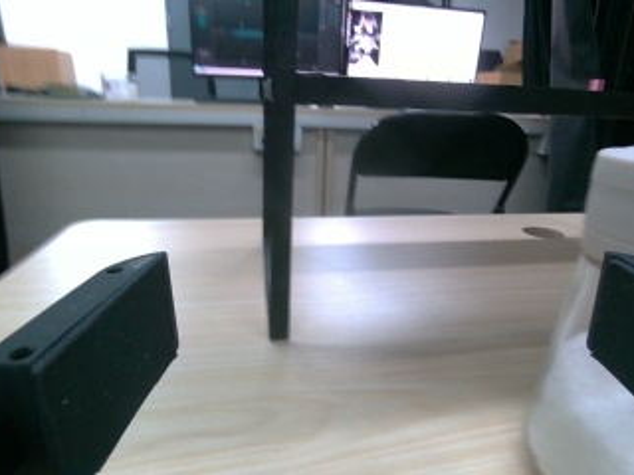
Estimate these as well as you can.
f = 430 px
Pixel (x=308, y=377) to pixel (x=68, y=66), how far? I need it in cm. 380.1 cm
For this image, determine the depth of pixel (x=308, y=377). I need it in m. 0.263 m
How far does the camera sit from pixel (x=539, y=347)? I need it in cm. 29.5 cm
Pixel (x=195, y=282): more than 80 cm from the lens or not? No
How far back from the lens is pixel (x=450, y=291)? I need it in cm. 37.7 cm
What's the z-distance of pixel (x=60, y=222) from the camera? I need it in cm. 144.7 cm
